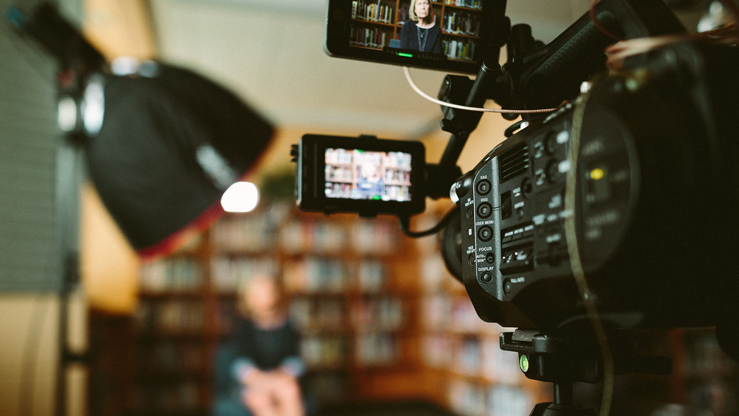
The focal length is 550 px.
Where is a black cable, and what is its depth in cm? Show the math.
Pixel: (429, 231)
Opposite edges: (401, 230), (451, 219)
Size in pixels = sqrt((451 - 401)**2 + (230 - 219)**2) = 51 px
Real size ~ 5.1 cm
Distance = focal length * real size / size in pixels = 550 * 5.1 / 51 = 55.0 cm
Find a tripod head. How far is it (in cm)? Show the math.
Pixel: (574, 363)
Opposite edges: (500, 347), (670, 363)
Size in pixels = sqrt((670 - 500)**2 + (363 - 347)**2) = 171 px
Real size ~ 13.4 cm
Distance = focal length * real size / size in pixels = 550 * 13.4 / 171 = 43.1 cm
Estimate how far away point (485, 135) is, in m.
0.518
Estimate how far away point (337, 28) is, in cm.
46.2
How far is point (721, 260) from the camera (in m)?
0.361
